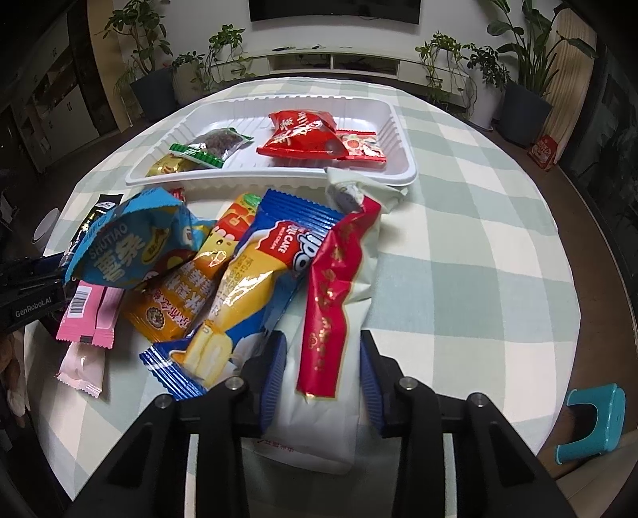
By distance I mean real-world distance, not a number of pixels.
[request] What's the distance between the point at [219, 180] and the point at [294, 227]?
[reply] Looks like 3.7 inches.
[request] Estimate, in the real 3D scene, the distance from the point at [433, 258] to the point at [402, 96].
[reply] Best guess: 15.2 inches.
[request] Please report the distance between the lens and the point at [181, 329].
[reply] Maybe 4.6 inches.
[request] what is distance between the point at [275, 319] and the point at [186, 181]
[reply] It comes to 5.8 inches.
